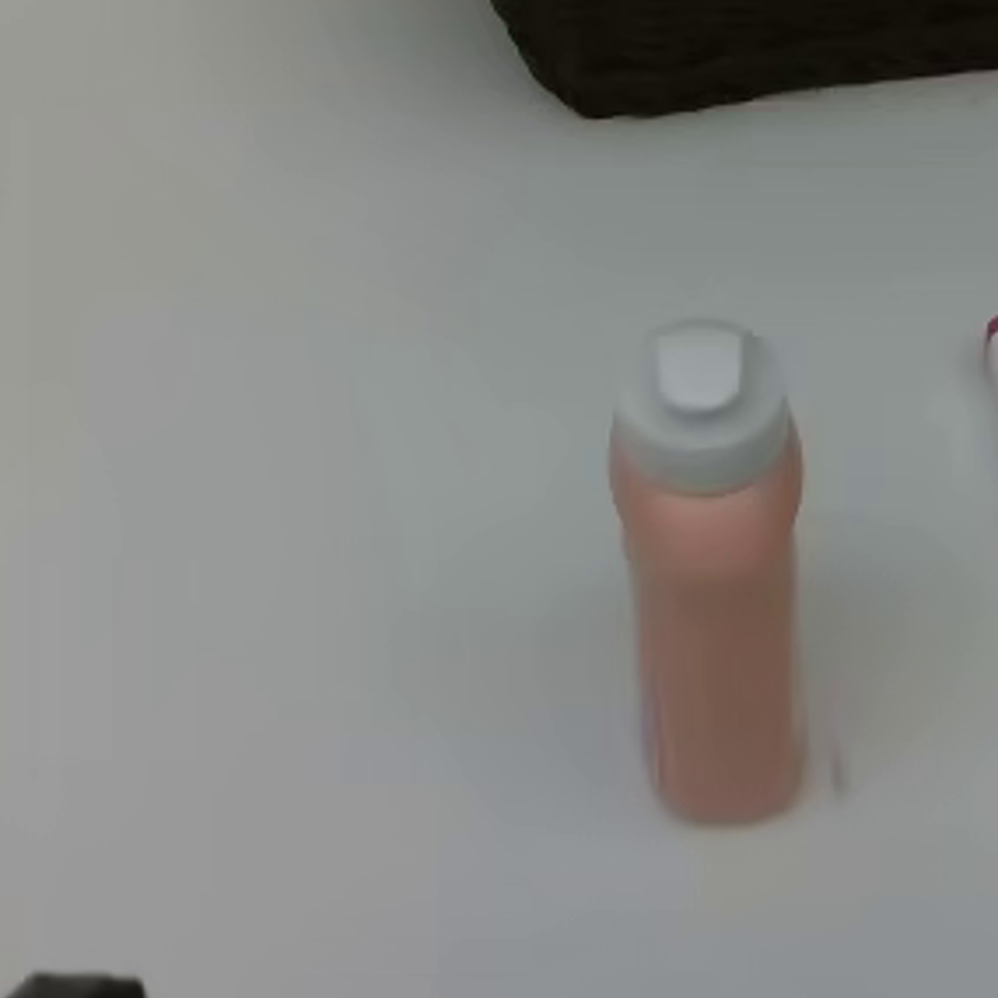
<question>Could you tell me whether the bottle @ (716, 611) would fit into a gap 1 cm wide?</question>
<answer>No.</answer>
